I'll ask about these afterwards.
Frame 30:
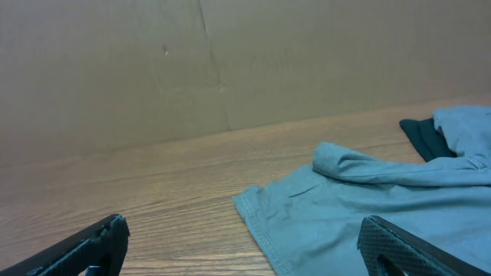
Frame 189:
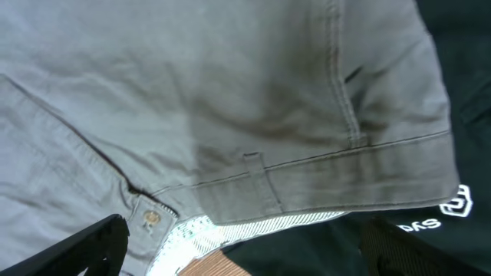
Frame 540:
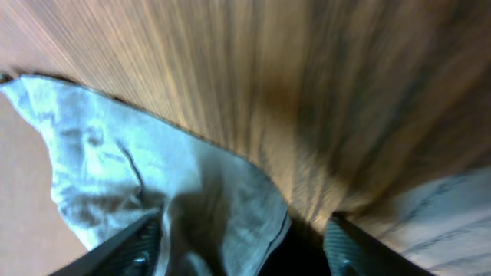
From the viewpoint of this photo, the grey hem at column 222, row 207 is 4 inches away.
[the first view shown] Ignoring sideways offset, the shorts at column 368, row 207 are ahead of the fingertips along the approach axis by 7 inches.
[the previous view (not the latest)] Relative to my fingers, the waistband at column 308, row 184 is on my right.
